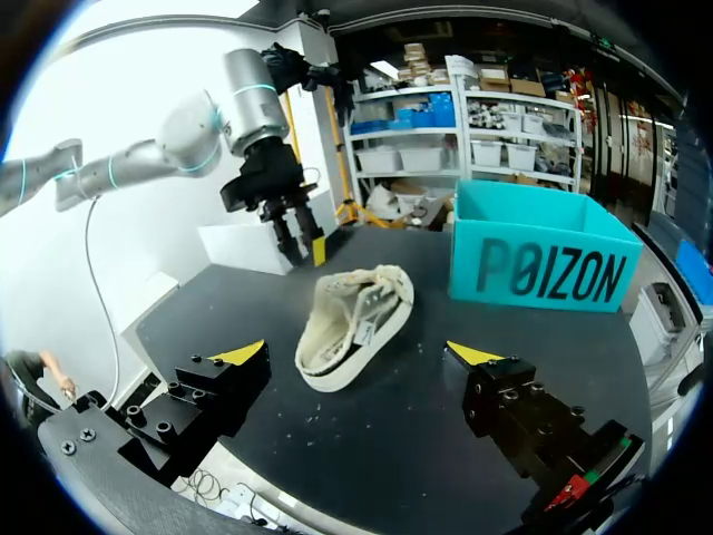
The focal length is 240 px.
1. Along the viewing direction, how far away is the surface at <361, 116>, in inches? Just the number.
92.8
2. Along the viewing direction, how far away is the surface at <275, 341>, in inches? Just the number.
15.1
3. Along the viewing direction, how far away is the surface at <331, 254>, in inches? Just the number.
24.8
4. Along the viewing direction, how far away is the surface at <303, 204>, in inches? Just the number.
12.5
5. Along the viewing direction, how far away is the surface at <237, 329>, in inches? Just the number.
16.6
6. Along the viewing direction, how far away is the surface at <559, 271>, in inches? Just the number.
11.1
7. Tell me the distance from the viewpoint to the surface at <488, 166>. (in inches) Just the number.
71.2
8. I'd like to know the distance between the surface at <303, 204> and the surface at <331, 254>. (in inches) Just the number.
12.5
